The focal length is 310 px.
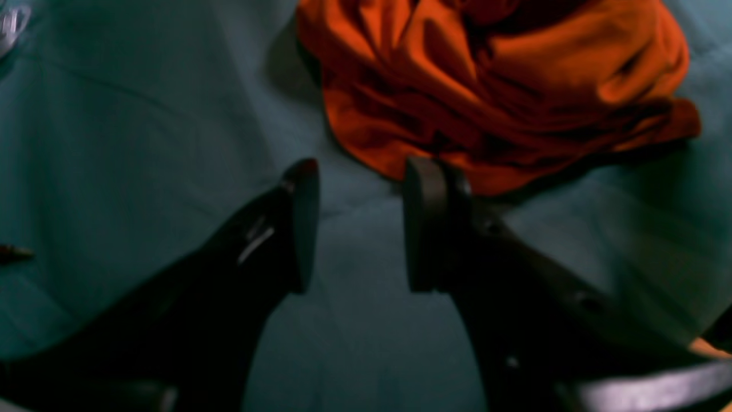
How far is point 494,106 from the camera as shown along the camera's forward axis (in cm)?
17.9

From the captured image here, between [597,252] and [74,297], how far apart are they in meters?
0.328

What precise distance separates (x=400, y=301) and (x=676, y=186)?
0.207m

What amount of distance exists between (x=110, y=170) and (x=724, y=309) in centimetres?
40.9

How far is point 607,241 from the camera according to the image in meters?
0.201

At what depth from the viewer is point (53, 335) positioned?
0.180m

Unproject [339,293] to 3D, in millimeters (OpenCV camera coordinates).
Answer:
(-20, 52, 191)

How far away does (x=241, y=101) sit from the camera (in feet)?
0.735

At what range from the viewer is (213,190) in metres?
0.207

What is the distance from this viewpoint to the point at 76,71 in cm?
22.8

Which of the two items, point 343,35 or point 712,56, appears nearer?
point 343,35

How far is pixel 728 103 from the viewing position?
228mm

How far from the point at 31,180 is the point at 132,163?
6.7 cm

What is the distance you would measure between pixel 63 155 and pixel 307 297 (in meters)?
0.196

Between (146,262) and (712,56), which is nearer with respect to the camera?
(146,262)

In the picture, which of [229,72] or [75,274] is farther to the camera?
[229,72]

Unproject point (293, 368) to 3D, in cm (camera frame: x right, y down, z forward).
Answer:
(-4.6, 9.3, 18.0)

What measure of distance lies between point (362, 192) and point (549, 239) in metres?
0.125

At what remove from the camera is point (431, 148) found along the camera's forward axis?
0.690ft

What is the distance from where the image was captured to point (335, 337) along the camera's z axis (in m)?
0.185

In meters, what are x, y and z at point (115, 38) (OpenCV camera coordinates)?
(-0.198, -0.132, 0.236)
